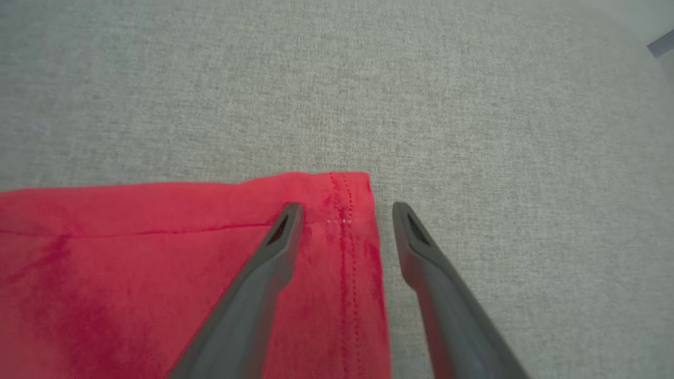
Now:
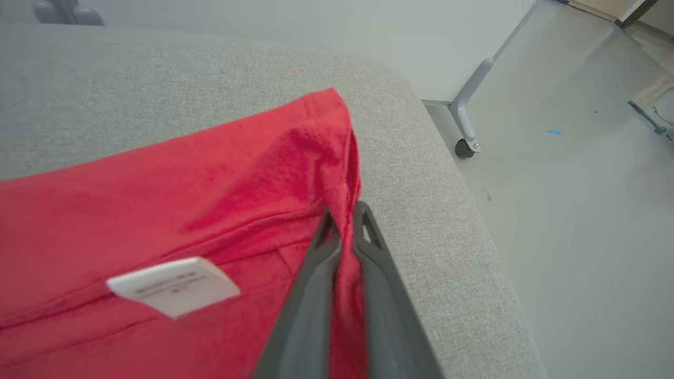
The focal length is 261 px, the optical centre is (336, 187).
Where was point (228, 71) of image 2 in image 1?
[437, 54]
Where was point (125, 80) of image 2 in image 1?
[282, 73]
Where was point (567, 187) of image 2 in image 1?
out of view
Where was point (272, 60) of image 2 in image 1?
[497, 28]
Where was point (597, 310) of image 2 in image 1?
out of view
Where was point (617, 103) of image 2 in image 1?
out of view
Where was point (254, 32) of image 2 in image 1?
out of view
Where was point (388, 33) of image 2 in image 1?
out of view
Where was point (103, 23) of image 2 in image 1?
out of view
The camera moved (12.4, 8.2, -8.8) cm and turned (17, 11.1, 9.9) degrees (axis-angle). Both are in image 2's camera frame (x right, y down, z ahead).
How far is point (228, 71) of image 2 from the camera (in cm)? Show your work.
In image 1: (437, 54)
Lens distortion: small
Without the rotation = (437, 54) rotated by (-17, -11.1, -9.9) degrees = (361, 136)
Parallax in x = 361 - 228 = 133 px
Pixels from centre = 361 - 336 = 25 px
Depth = (focal length * move right - pixels from centre * move ahead) / parallax = (261 * 12.4 - 25 * (-8.8)) / 133 = (3236.4 - (-220)) / 133 = 3456.4 / 133 = 26.0 cm
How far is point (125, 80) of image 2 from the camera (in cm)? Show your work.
In image 1: (282, 73)
Lens distortion: too large to triangulate
Estimated depth ~ 21.7 cm
